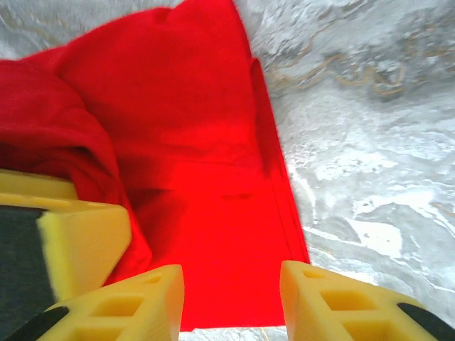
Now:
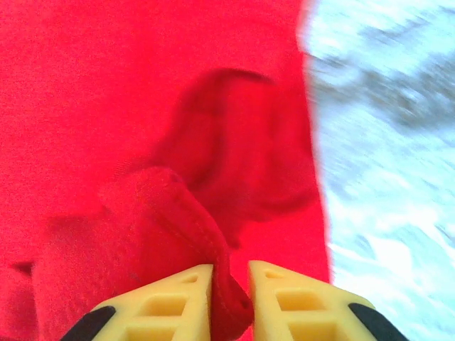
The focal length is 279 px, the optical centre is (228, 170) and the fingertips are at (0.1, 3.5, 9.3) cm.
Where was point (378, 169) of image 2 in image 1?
[354, 150]
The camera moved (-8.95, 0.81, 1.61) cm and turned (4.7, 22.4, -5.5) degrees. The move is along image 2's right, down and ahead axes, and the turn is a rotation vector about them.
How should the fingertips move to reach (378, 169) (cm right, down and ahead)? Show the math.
Same point in image 1: (354, 150)
Lens distortion: small
Corrected for the turn = (354, 150) rotated by (-4.7, -22.4, 5.5) degrees = (237, 180)
Disparity in x = 237 - 378 = -141 px
Pixels from centre = 237 - 228 = 9 px
Depth = (focal length * move right - pixels from centre * move ahead) / disparity = (279 * (-8.95) - 9 * 1.61) / (-141) = (-2497.05 - 14.49) / (-141) = -2511.54 / (-141) = 17.8 cm
Right of the camera = (x - centre x) * depth / focal length = (378 - 228) * 17.8 / 279 = 9.6 cm
Down from the camera = (y - centre y) * depth / focal length = (169 - 170) * 17.8 / 279 = -0.1 cm
Offset = (right, down, depth) - fingertips = (9.6, -0.1, 17.8) - (0.1, 3.5, 9.3) = (9.5, -3.6, 8.5) cm
Between the fingers? no
